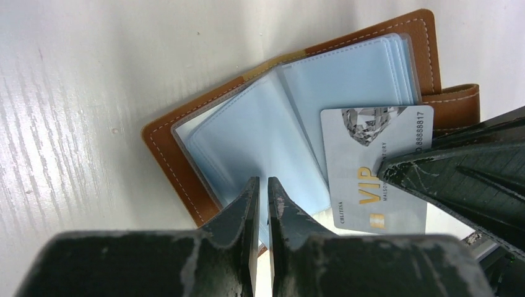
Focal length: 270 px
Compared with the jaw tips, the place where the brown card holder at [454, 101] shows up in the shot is higher.
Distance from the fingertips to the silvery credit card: 6 cm.
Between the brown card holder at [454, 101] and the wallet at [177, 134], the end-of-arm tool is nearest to the wallet.
